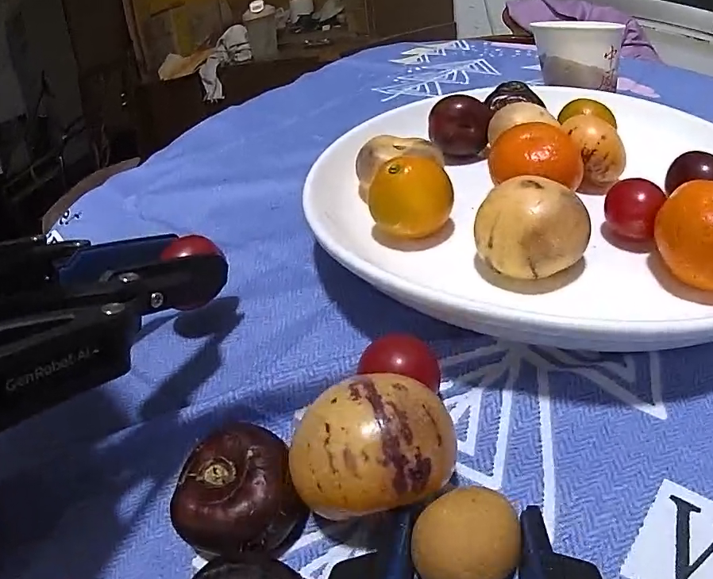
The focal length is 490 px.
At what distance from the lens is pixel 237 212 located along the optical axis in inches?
12.11

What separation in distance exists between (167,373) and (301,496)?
10.9cm

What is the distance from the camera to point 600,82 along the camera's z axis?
313mm

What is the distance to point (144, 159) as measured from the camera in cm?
182.2

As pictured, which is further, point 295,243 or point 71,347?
point 295,243

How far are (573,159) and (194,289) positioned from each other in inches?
6.81

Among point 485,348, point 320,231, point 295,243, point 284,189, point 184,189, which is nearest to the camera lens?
point 485,348

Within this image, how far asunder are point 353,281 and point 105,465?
0.132m

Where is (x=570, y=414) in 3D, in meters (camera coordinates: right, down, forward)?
(0.069, 0.040, 0.144)

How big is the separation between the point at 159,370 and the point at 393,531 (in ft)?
0.458

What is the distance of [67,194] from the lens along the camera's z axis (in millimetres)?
1740

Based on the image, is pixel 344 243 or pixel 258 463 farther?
pixel 344 243

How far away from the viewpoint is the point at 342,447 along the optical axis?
0.107 metres

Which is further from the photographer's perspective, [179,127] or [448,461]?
[179,127]

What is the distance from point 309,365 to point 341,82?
447mm

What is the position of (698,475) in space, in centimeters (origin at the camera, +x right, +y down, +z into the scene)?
(10.3, 5.3, 11.3)

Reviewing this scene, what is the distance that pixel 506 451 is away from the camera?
0.455ft

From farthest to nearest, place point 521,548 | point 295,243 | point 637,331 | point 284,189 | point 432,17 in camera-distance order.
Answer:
1. point 432,17
2. point 284,189
3. point 295,243
4. point 637,331
5. point 521,548

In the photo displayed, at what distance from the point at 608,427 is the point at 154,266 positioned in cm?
16.5

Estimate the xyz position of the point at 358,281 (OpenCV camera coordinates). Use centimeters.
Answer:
(0.1, -0.4, 22.1)

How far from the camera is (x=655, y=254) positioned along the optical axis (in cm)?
18.9

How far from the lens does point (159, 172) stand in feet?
1.306

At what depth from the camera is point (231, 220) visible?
11.80 inches
